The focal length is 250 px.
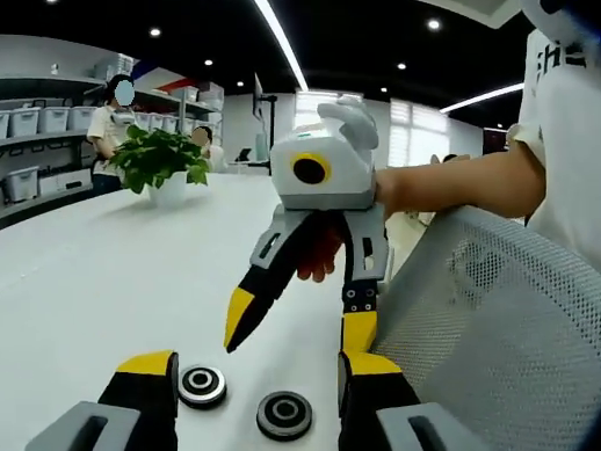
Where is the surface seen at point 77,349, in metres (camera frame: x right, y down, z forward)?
(-0.235, 0.132, 0.154)

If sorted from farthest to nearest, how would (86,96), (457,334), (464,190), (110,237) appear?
(86,96)
(110,237)
(464,190)
(457,334)

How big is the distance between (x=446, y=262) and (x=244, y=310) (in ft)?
0.666

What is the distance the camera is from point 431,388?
148mm

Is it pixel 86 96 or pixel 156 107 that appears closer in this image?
pixel 86 96

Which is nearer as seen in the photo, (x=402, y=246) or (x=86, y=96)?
(x=86, y=96)

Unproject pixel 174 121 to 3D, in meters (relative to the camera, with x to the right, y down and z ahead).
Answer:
(-1.746, -1.545, 2.970)

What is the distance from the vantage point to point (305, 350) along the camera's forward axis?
0.772 ft

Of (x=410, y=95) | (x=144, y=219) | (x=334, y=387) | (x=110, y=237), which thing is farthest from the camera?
(x=410, y=95)

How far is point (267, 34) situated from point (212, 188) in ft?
11.212

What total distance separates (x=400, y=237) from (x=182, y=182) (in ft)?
10.562

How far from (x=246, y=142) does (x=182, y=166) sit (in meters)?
5.158

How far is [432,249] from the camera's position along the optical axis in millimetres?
249

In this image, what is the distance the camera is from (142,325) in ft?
0.736

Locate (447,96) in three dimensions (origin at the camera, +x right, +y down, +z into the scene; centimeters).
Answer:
(345.3, -295.2, 432.2)

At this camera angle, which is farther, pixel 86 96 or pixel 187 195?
pixel 86 96

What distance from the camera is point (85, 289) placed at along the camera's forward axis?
0.844ft

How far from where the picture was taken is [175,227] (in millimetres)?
567

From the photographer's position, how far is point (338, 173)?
163 mm

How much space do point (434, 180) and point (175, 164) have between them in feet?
2.412

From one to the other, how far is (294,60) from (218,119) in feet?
6.525

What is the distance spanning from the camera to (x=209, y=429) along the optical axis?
12.9cm

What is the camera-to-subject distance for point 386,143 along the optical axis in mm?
5493
